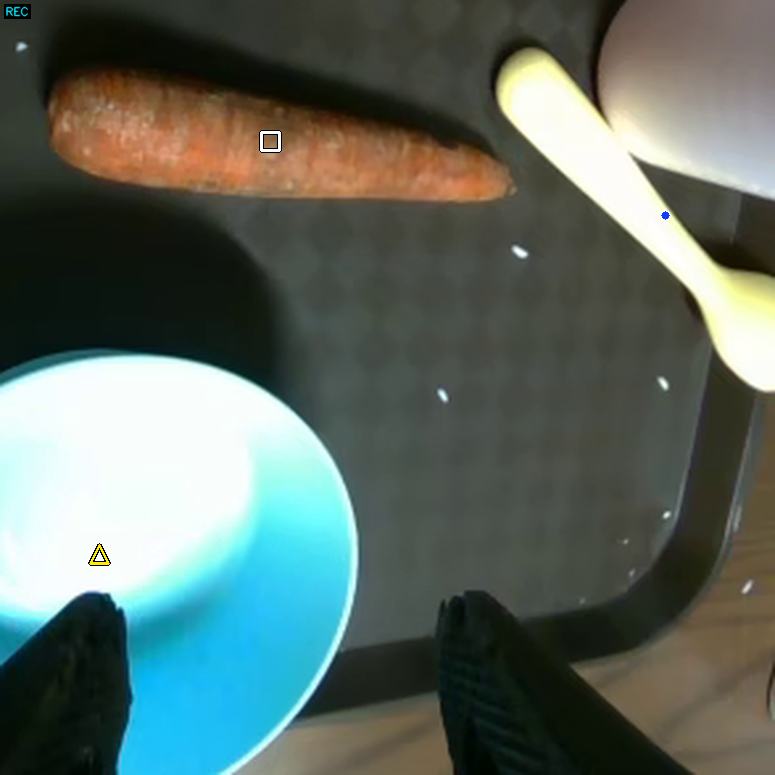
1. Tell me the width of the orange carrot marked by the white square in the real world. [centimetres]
Approximately 2.3 centimetres
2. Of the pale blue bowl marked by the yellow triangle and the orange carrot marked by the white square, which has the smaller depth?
The orange carrot
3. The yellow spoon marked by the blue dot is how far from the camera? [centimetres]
Approximately 26.9 centimetres
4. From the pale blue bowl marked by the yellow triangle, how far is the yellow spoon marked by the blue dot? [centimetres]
Approximately 20.1 centimetres
